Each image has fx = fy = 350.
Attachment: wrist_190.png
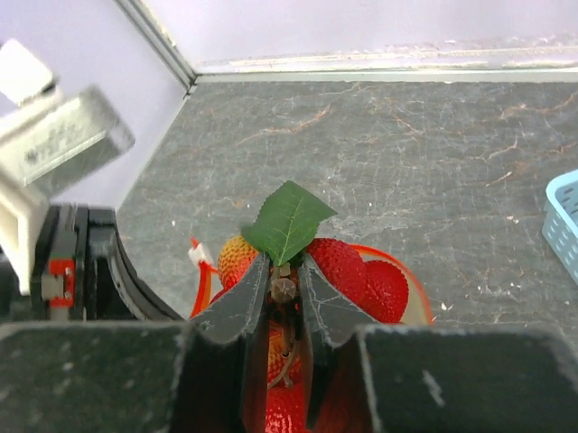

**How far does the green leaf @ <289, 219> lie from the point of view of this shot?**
About 15.0cm

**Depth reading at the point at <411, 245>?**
About 42.4cm

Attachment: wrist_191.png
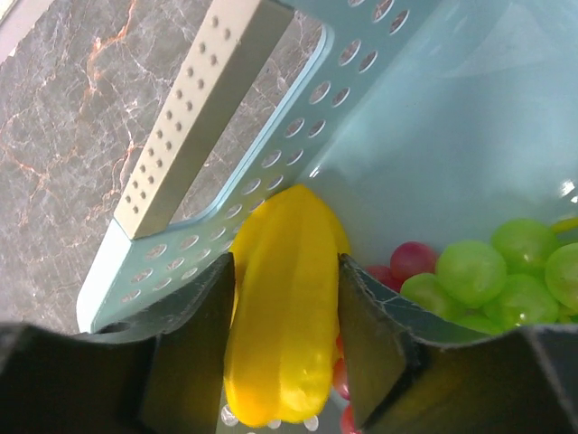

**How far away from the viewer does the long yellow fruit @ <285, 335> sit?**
About 11.5cm

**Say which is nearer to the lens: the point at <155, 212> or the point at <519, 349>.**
The point at <519, 349>

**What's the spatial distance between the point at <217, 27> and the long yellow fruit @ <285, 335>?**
About 9.0cm

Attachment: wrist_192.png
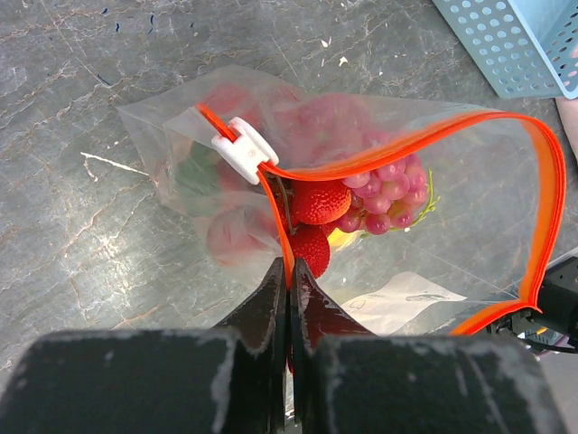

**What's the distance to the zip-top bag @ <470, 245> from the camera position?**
About 46.3cm

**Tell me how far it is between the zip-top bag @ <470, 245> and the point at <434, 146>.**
About 14.6cm

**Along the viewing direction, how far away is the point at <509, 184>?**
About 47.2cm

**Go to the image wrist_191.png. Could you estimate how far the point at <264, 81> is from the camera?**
About 16.6cm

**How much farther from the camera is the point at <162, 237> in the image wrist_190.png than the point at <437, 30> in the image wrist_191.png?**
47.0cm

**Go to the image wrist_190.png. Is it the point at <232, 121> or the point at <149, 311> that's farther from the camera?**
The point at <232, 121>

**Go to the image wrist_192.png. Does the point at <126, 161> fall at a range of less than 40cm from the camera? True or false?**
True

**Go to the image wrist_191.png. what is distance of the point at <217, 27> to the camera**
About 7.4cm

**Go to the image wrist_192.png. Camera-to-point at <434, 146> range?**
About 41.3cm

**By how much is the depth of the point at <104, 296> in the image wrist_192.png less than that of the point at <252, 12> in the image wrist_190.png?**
30.4cm

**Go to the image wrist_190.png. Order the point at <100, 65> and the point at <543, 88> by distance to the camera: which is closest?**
The point at <543, 88>

